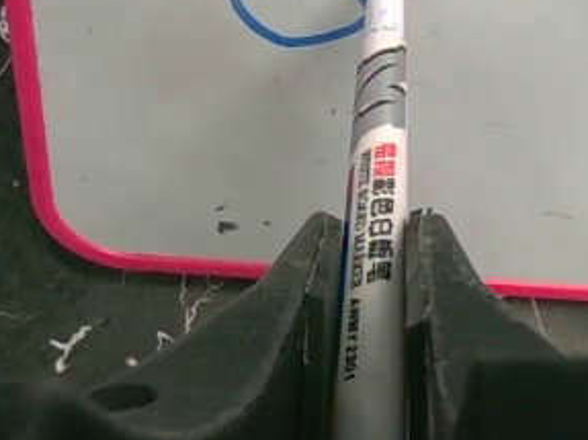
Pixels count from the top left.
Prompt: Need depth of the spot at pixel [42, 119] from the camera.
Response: 239 millimetres

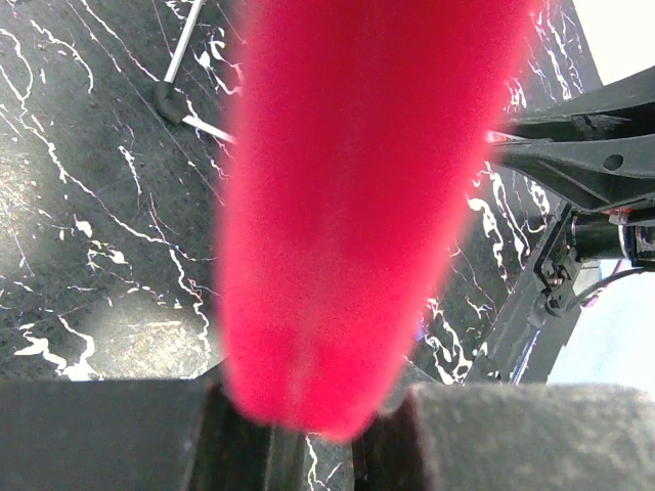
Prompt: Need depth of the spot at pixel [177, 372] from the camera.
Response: 250 millimetres

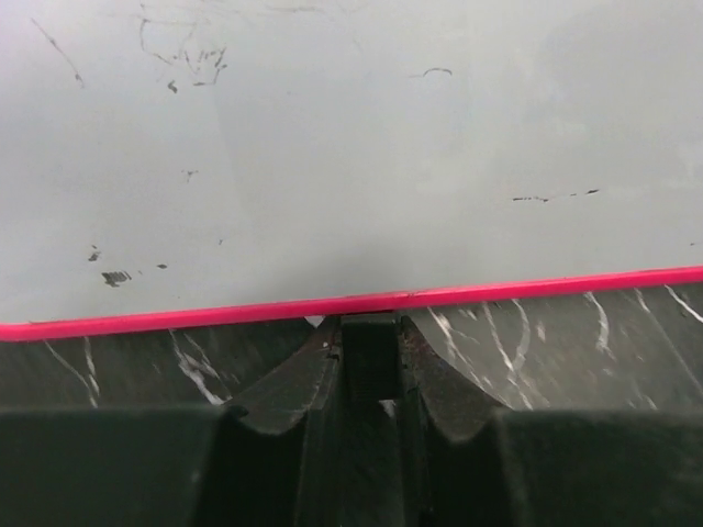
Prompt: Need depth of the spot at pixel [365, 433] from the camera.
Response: 151 millimetres

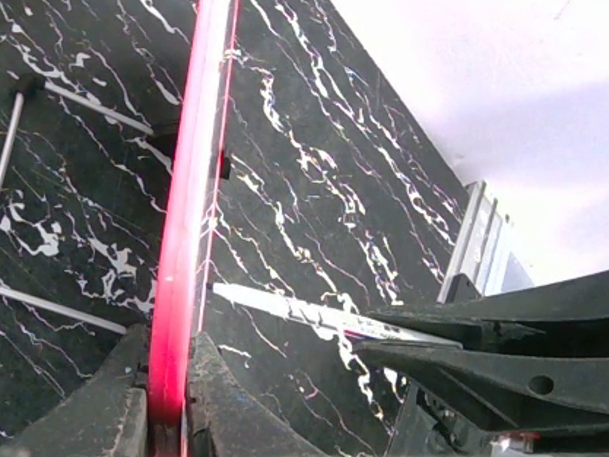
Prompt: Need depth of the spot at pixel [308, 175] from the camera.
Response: 602 millimetres

